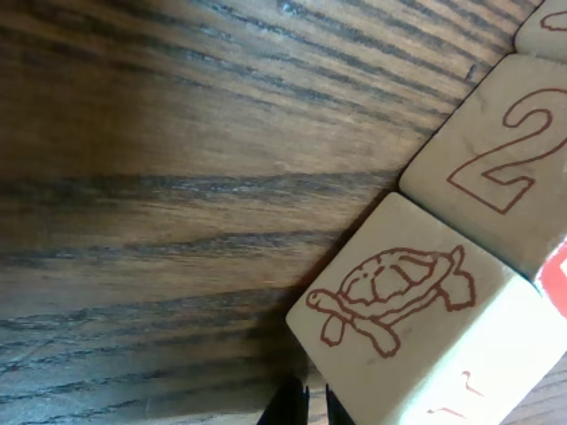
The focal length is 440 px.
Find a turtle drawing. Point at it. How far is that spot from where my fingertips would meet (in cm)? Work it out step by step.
Where the fingertips would meet: at (310, 398), depth: about 9.5 cm
Turtle drawing: at (407, 276), depth: about 6.7 cm
Forward = object depth - fingertip depth = 6.7 - 9.5 = -2.8 cm
Right of the fingertips: about 1.5 cm
Down from the fingertips: about -2.9 cm
Distance = sqrt(forward^2 + right^2 + down^2) = sqrt((-2.8)^2 + 1.5^2 + (-2.9)^2) = 4.3 cm
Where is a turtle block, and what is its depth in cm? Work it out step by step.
Location: (434, 335)
Edge pixels: (351, 415), (492, 256)
Span in pixels = sqrt((492 - 351)^2 + (415 - 256)^2) = 213 px
Physical span: about 3.1 cm
Depth = focal length * physical span / span in pixels = 440 * 3.1 / 213 = 6.4 cm
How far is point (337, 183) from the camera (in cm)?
7.2
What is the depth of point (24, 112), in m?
0.049
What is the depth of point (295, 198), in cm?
7.0
